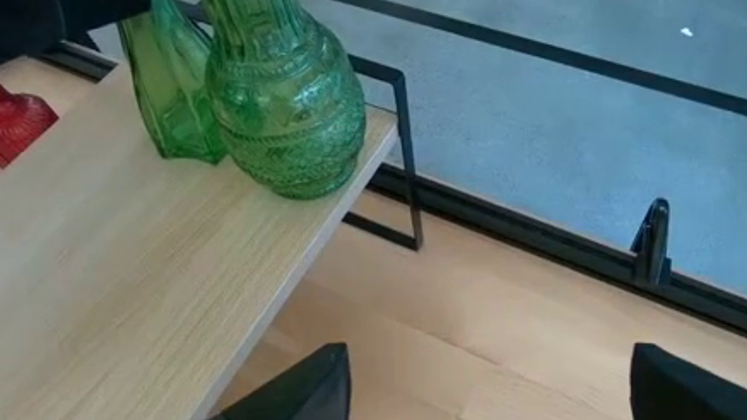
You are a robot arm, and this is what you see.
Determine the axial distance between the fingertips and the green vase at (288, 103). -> 6.4 in
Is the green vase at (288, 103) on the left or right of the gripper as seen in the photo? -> Left
